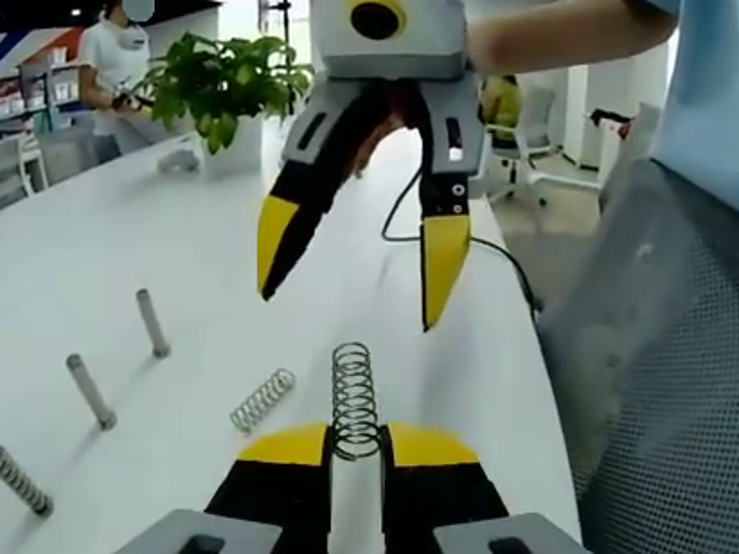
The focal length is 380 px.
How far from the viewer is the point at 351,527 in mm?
163

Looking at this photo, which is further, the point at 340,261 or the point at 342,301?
the point at 340,261

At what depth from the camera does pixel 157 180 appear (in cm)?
78.1

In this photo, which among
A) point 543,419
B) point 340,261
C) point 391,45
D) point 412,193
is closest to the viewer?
point 391,45

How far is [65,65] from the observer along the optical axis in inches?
134.67

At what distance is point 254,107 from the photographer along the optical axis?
716mm

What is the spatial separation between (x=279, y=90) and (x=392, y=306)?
62.5 cm

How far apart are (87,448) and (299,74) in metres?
0.833

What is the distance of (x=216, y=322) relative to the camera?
31.4 cm

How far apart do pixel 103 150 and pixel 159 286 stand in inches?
52.00

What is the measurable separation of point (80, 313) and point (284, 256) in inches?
11.58

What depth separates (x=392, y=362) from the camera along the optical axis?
0.275m

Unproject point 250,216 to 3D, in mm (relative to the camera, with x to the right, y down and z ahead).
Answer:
(-176, -88, 540)

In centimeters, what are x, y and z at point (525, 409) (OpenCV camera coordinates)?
(10.4, 9.0, 22.8)

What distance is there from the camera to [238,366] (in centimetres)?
26.8

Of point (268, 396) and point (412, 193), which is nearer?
point (268, 396)

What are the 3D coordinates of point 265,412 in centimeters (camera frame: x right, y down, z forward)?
(-6.7, 8.9, 23.0)

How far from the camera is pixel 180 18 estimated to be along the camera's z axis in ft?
14.410

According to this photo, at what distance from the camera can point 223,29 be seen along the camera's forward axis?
180.36 inches

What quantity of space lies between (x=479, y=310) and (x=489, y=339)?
0.040m

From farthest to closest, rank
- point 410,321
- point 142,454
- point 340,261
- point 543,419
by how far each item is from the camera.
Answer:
1. point 340,261
2. point 410,321
3. point 543,419
4. point 142,454

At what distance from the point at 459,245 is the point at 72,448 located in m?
0.273

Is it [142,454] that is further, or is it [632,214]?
[632,214]
